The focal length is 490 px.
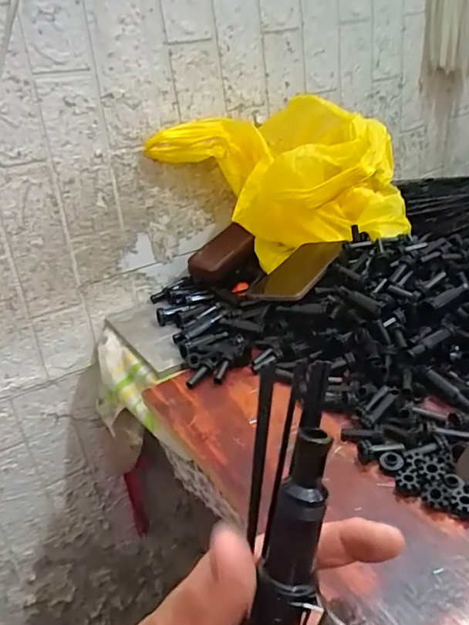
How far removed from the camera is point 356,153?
1.767ft

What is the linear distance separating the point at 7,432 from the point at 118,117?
1.565ft

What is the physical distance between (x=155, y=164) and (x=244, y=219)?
5.95 inches

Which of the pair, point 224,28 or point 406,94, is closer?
point 224,28

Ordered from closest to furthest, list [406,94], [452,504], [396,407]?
1. [452,504]
2. [396,407]
3. [406,94]

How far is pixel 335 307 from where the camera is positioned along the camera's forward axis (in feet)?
1.89

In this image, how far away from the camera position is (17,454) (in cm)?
74.5

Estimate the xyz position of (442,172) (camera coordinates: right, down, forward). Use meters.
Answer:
(0.452, -0.304, 1.064)

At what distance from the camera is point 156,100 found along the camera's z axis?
66.5 cm

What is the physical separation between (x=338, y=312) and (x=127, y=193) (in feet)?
1.14

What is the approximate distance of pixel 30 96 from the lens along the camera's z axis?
0.60m

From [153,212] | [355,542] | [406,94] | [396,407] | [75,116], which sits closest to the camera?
[355,542]

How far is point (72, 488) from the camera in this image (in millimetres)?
822

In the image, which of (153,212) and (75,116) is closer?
(75,116)

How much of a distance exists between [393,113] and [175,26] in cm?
46.5

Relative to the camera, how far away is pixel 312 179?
0.57 metres

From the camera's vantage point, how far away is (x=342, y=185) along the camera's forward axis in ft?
1.67

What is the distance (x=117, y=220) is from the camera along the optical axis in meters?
0.71

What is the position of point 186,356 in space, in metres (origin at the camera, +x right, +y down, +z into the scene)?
(-0.057, 0.053, 0.581)

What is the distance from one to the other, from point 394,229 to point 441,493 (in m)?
0.41

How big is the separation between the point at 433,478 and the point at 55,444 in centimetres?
60.0

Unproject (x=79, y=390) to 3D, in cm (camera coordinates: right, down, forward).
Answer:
(-24.2, 12.2, 76.2)

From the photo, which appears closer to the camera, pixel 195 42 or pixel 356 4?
pixel 195 42
